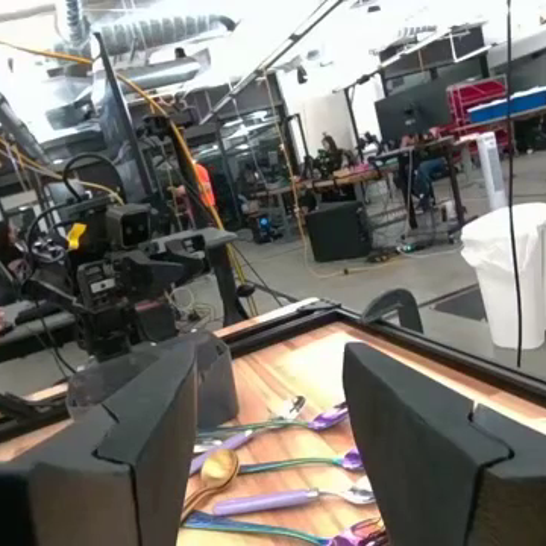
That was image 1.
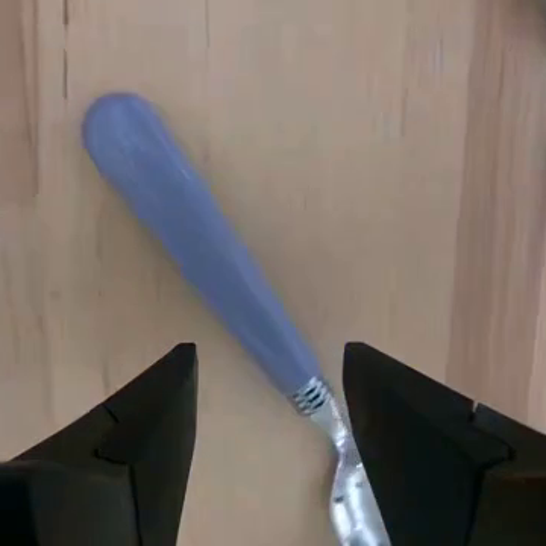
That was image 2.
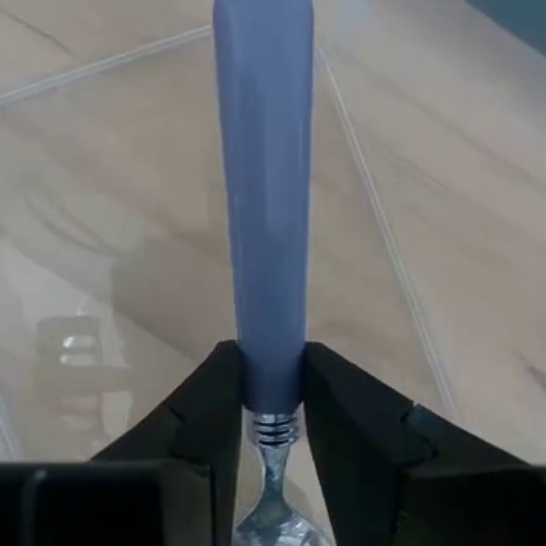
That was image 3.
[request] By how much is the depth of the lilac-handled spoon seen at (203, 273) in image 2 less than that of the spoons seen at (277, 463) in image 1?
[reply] 353 mm
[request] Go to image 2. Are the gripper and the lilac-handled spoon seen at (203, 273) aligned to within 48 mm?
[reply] yes
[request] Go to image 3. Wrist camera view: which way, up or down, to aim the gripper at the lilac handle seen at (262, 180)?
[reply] up
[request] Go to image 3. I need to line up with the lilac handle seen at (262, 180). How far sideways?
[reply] left: 5 mm
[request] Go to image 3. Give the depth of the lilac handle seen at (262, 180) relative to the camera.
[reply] approx. 82 mm
